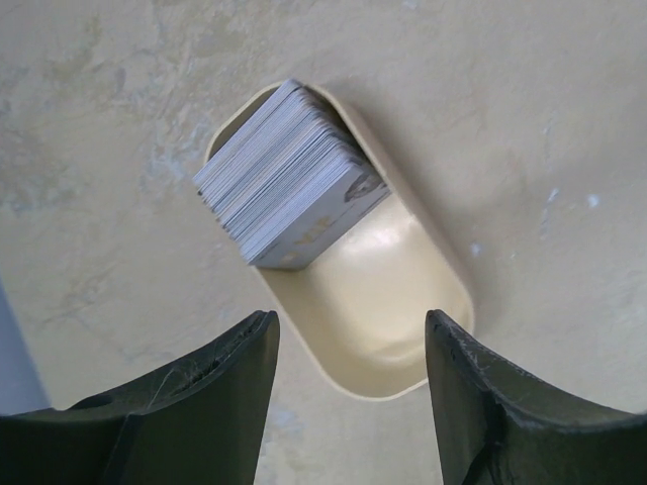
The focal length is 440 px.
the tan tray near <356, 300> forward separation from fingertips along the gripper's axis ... 9 cm
